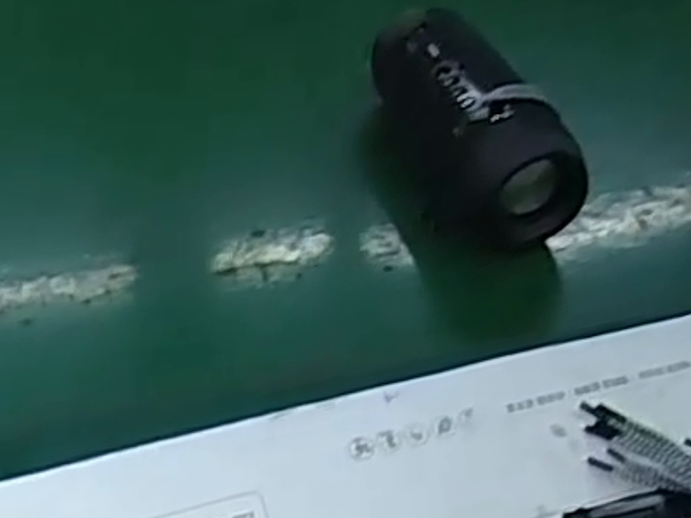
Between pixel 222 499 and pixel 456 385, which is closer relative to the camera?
pixel 222 499

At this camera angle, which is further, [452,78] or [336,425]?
[452,78]

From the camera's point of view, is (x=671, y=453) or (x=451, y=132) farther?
(x=451, y=132)

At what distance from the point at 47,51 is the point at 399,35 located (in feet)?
1.22

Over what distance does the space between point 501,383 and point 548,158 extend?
127mm

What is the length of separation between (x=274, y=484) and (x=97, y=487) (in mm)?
67

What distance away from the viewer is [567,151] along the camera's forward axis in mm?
523

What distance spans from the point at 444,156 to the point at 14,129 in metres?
0.43

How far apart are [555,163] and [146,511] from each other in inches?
10.37

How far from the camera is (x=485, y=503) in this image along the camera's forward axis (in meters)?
0.42

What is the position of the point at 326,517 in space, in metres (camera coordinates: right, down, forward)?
(-0.007, 0.098, 0.405)

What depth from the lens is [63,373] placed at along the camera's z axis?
489 mm

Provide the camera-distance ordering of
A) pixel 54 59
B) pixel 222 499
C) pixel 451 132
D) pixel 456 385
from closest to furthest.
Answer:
pixel 222 499
pixel 456 385
pixel 451 132
pixel 54 59

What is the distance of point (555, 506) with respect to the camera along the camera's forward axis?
0.41 m

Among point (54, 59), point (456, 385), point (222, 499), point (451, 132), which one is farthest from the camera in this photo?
point (54, 59)

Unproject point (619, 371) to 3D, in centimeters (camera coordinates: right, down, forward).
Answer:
(12.1, 5.0, 46.6)

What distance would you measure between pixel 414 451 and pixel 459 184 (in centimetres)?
16.2

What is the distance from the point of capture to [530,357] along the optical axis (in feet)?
1.55

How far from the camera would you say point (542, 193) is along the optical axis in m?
0.53

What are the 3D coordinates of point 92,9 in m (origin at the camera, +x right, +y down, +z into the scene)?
(-0.201, -0.198, 0.838)

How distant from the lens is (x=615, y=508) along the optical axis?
0.40 metres

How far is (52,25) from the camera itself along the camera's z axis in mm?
840

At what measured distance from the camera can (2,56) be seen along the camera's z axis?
2.750 feet
